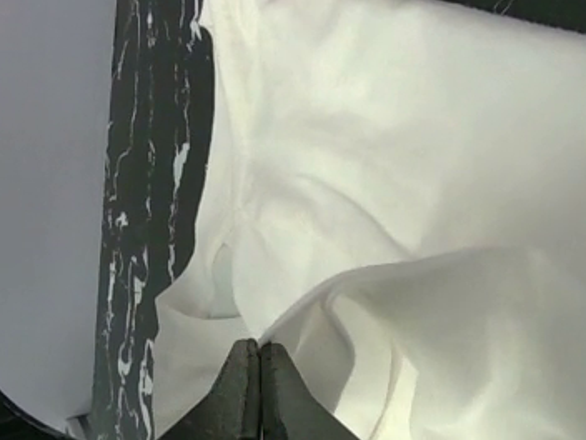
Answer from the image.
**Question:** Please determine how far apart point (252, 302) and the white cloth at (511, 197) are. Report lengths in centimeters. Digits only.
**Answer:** 13.6

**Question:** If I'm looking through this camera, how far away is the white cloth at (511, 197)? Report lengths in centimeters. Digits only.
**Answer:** 17.3

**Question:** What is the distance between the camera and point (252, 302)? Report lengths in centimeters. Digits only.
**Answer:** 27.8

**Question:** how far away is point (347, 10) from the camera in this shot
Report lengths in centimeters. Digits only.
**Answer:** 21.4

